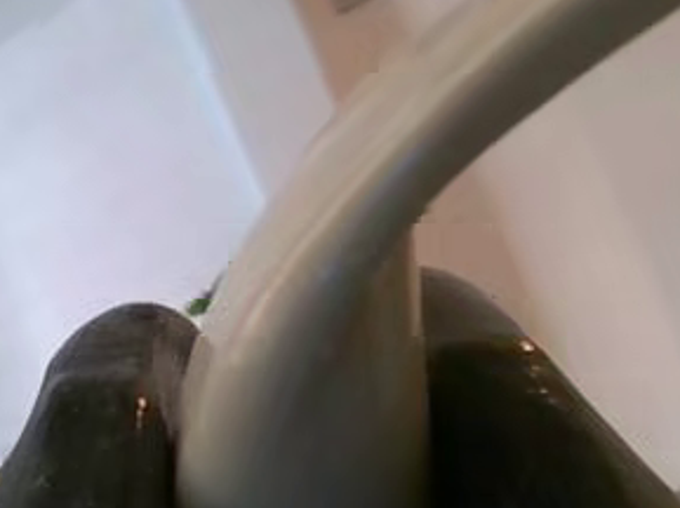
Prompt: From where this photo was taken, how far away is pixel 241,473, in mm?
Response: 62 millimetres

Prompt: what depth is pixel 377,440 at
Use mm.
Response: 63 millimetres

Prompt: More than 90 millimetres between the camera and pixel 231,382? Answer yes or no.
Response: no

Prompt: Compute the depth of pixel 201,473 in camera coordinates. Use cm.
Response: 6.3 centimetres

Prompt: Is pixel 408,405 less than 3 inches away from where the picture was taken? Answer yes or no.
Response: yes

